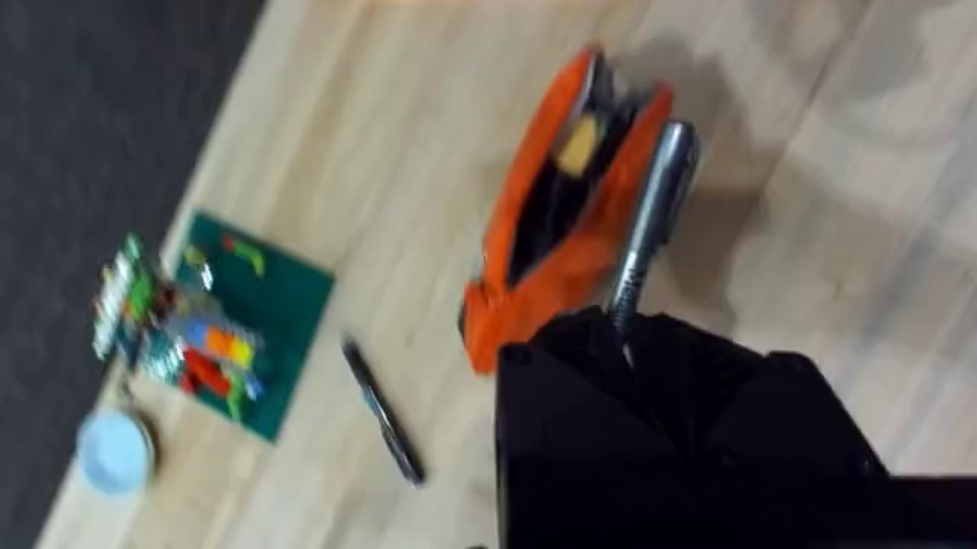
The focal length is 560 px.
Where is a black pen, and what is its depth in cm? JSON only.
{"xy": [394, 439], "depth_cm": 46.4}
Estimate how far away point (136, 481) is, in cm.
52.6
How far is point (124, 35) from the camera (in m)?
1.620
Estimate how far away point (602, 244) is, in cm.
35.8
